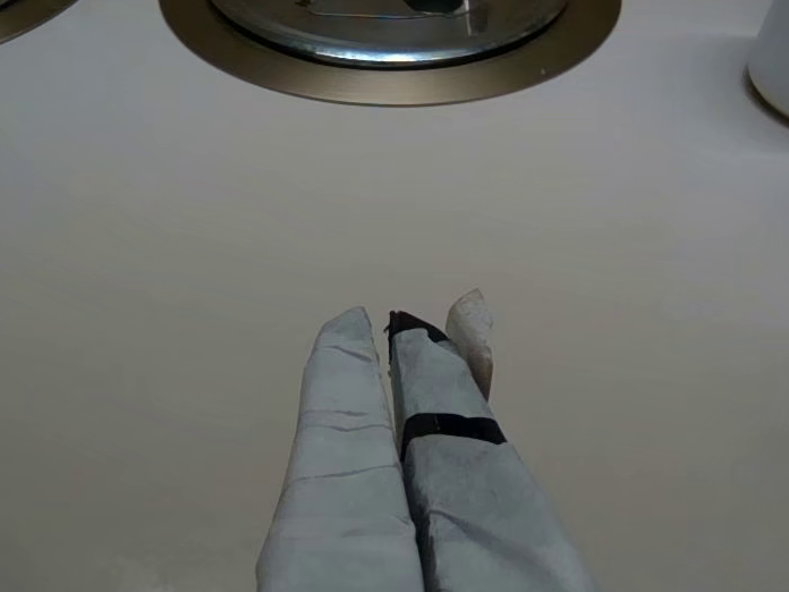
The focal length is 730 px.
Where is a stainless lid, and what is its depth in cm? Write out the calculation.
Position in the image: (366, 11)
Edges: (221, 12), (561, 12)
Size in pixels = 561 − 221 = 340 px
True size ≈ 19.5 cm
Depth = focal length × true size ÷ size in pixels = 730 × 19.5 ÷ 340 = 41.9 cm
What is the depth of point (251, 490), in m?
0.249
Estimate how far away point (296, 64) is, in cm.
40.1
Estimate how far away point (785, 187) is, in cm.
33.8
